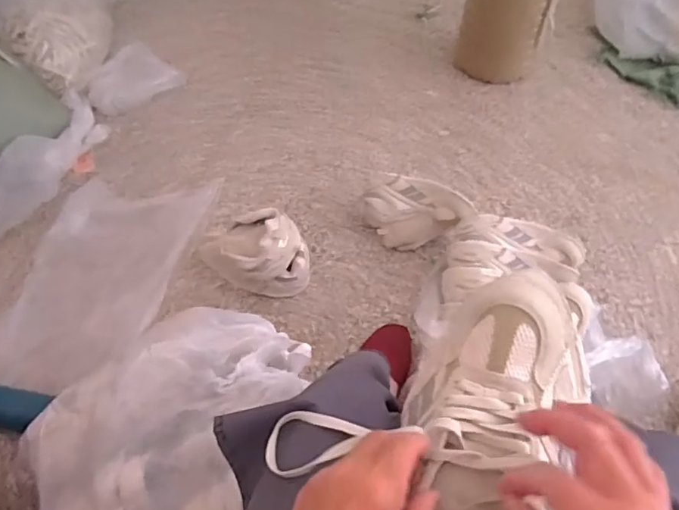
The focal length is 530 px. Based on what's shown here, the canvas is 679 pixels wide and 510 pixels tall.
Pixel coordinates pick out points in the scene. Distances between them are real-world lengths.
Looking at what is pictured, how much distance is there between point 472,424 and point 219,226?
30.88 inches

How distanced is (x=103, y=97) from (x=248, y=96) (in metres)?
0.323

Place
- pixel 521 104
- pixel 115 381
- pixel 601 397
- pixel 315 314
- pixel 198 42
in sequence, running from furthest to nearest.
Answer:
pixel 198 42
pixel 521 104
pixel 315 314
pixel 601 397
pixel 115 381

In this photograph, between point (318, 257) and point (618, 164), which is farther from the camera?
point (618, 164)

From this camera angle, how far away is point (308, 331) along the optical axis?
92.9 centimetres

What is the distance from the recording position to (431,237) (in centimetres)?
99.5

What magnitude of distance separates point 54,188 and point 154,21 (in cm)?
58.2

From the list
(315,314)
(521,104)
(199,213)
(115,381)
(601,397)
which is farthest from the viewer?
(521,104)

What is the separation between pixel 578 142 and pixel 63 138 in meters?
1.101

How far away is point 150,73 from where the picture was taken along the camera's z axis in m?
1.213

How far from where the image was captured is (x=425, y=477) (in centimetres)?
35.5

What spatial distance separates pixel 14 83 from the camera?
1027 mm

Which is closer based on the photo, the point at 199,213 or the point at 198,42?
the point at 199,213

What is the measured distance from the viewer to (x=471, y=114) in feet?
4.015

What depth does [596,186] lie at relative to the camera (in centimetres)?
110.3

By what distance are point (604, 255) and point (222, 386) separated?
75.2 cm

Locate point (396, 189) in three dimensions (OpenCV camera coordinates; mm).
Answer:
(103, -118, 961)

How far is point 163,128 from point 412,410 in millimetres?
980

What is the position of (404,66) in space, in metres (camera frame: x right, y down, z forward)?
(0.161, -0.468, 1.314)

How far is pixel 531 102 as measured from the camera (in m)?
1.227

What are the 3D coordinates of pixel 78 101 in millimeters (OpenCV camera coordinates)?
(-562, -331, 1135)

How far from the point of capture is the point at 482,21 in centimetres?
119.1
